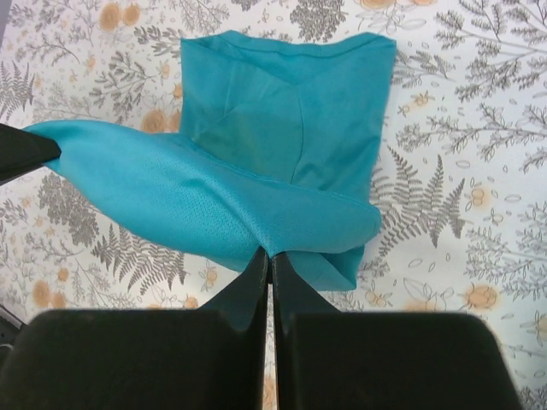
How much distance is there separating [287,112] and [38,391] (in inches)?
12.91

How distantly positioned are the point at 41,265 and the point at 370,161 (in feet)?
1.57

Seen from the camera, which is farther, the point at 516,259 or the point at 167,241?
the point at 516,259

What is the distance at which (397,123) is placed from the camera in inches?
11.79

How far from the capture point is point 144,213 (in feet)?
0.60

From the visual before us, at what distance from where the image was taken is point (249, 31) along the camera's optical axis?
36.6 centimetres

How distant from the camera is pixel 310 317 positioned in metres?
0.03

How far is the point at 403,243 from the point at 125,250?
32.8cm

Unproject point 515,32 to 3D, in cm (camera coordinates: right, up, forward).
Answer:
(19.5, 14.2, 26.7)

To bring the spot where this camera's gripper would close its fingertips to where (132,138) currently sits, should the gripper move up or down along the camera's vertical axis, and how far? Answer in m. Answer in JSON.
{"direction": "up", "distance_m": 0.062}

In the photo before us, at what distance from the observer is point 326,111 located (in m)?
0.32

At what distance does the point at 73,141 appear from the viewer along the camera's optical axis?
0.759 feet

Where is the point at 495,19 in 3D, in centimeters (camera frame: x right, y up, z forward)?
(18.2, 15.6, 27.3)

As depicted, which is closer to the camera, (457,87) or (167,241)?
(167,241)

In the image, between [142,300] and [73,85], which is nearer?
[142,300]

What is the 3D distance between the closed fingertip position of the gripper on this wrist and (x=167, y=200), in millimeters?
66

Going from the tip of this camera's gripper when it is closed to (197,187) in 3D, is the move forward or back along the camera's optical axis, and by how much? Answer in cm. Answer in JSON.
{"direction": "forward", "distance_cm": 2.1}

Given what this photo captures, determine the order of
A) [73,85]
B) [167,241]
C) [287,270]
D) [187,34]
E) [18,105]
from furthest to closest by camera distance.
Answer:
[18,105] → [73,85] → [187,34] → [167,241] → [287,270]

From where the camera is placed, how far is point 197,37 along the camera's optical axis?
0.39 metres

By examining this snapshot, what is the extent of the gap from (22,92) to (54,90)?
0.08m

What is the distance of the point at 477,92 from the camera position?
276 mm

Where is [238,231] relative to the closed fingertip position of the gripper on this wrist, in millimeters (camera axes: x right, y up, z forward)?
(-15, 9, 8)

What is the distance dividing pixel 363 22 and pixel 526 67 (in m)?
0.14

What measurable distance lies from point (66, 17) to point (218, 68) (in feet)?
0.99

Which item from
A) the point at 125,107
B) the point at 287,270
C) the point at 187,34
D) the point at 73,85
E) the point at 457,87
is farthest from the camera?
the point at 73,85

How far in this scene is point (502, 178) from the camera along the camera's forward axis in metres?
0.27

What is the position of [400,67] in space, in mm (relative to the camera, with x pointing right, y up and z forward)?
(114, 127, 301)
